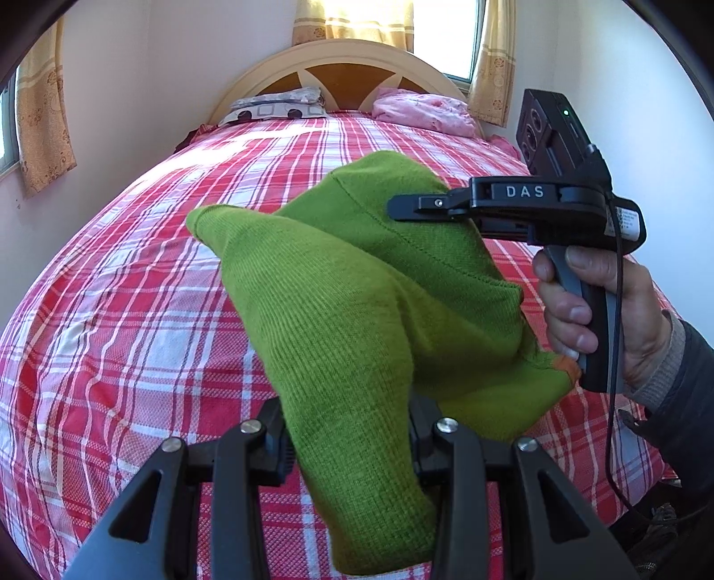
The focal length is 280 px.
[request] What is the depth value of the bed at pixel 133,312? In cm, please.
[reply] 22.8 cm
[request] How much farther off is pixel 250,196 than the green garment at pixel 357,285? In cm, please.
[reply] 32.2 cm
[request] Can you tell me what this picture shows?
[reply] Black gripper jaws and a hand-held black device marked "DAS" are holding up a green knitted garment in front of a bed with a red and white plaid cover.
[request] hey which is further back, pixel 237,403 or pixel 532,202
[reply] pixel 237,403
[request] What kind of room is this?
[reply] A bedroom.
